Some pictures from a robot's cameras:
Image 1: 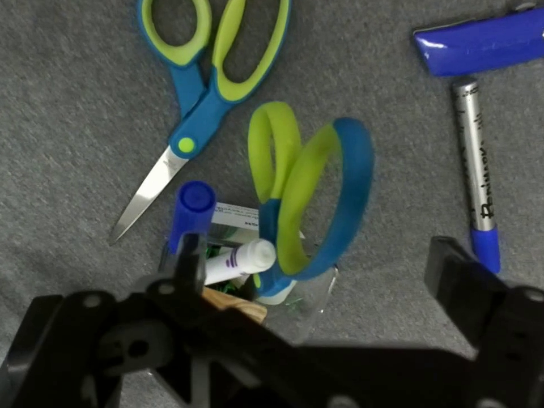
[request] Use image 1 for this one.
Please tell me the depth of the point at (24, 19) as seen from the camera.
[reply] The distance from the camera to the point at (24, 19) is 225 millimeters.
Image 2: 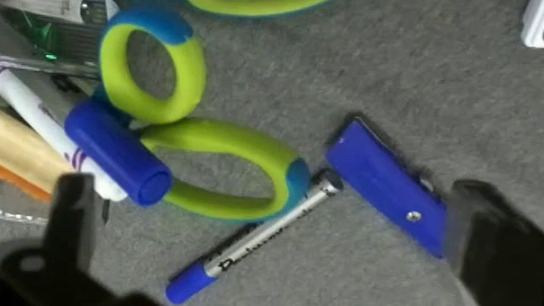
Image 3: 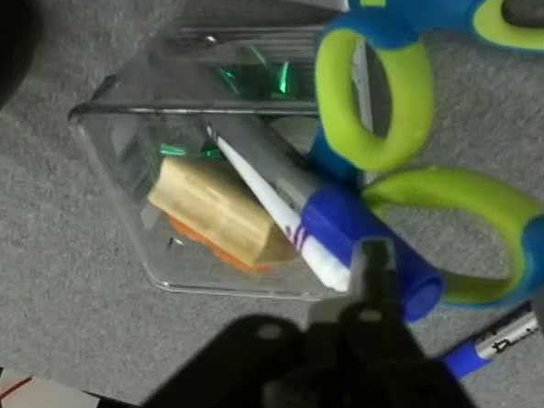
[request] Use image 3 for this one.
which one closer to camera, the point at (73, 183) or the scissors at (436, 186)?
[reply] Comparing the point at (73, 183) and the scissors at (436, 186), the smaller distance from the camera belongs to the scissors at (436, 186).
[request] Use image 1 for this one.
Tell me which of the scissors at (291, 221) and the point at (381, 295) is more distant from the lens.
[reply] Of the scissors at (291, 221) and the point at (381, 295), the one farther from the camera is the point at (381, 295).
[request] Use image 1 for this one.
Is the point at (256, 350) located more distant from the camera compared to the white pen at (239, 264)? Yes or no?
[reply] no
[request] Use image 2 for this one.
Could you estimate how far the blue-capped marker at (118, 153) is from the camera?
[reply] The camera is separated from the blue-capped marker at (118, 153) by 214 millimeters.
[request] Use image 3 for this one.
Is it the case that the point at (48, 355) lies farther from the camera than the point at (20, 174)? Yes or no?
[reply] yes
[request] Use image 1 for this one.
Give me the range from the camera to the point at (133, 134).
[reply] Measured from the camera, the point at (133, 134) is 264 millimeters away.
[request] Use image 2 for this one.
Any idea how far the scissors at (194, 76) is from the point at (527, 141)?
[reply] The estimated distance from the point at (527, 141) to the scissors at (194, 76) is 244 millimeters.
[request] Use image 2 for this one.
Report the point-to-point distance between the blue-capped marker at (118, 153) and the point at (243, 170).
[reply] The blue-capped marker at (118, 153) and the point at (243, 170) sit about 199 millimeters from each other.
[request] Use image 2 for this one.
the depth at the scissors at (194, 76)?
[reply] Looking through the camera, the scissors at (194, 76) is about 215 millimeters away.
